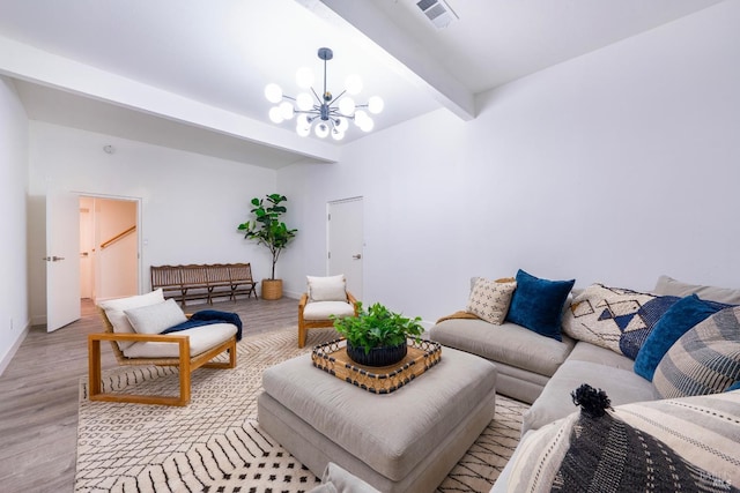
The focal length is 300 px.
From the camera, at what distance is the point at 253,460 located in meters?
1.61

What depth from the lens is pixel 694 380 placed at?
3.69ft

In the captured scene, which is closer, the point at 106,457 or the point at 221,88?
the point at 106,457

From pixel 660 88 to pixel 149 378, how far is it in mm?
4911

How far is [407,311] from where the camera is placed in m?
4.27

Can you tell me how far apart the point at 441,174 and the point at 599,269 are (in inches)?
77.9

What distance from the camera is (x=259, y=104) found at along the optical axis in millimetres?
3740

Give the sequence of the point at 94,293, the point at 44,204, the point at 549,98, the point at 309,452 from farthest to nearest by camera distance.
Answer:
1. the point at 94,293
2. the point at 44,204
3. the point at 549,98
4. the point at 309,452

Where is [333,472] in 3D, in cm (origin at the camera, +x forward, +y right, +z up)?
(63, -8, -48)

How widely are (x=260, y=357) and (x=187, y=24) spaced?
2.99 metres

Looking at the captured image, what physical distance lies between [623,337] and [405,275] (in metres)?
2.58

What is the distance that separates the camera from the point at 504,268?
129 inches

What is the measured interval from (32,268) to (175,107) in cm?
327

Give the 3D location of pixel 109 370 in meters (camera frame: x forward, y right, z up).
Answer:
(2.69, -2.35, -1.12)

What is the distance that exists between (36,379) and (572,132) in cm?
523

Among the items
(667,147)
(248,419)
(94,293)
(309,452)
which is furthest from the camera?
(94,293)

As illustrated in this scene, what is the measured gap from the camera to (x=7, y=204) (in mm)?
2973

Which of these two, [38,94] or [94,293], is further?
[94,293]

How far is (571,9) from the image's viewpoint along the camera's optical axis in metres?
2.23

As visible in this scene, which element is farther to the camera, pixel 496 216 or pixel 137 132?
pixel 137 132

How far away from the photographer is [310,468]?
1.49 m

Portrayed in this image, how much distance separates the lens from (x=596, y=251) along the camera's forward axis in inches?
107

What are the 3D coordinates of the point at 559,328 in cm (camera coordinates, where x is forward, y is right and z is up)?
(239, 152, -66)
